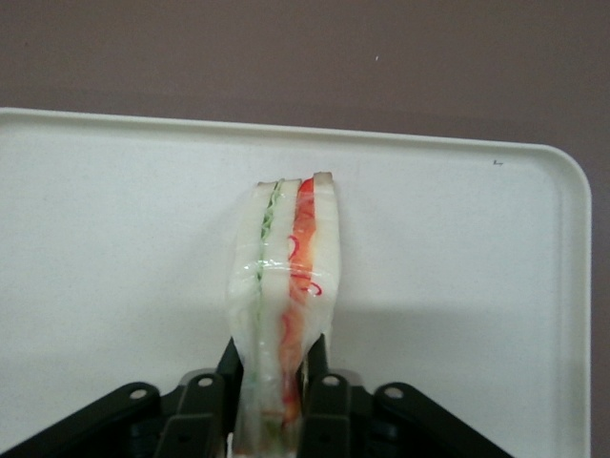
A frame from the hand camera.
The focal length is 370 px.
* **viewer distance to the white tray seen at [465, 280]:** 22.8 cm
